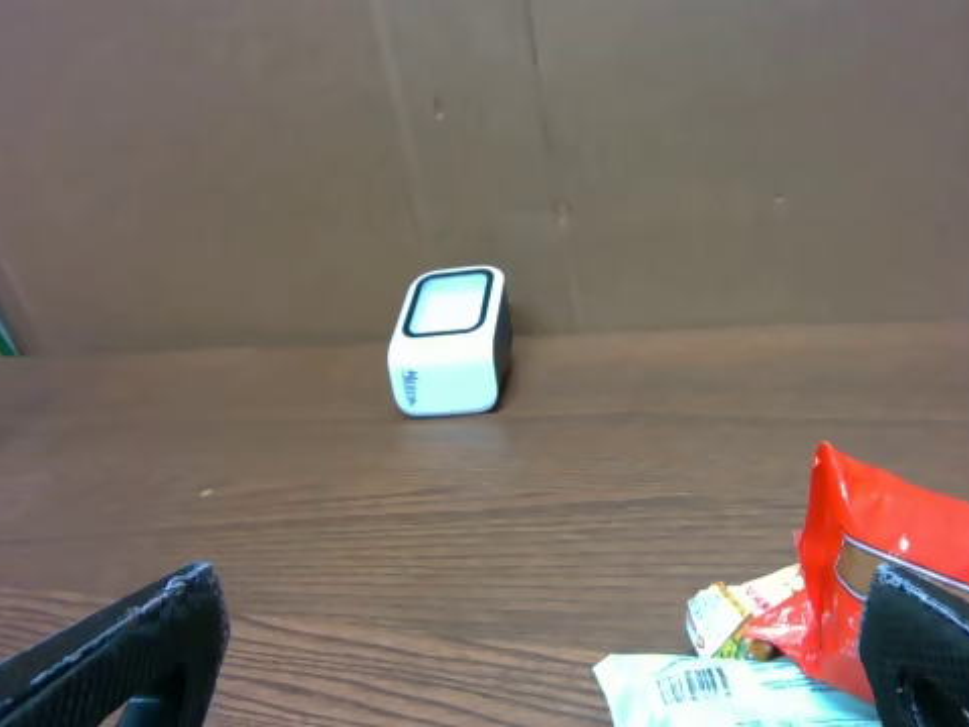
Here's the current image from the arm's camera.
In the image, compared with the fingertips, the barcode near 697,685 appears lower.
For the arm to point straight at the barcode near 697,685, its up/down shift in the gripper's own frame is 11.5 cm down.
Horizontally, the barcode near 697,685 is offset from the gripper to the right.
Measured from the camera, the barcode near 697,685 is 21.4 cm away.
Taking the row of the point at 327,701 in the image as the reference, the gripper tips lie above it.
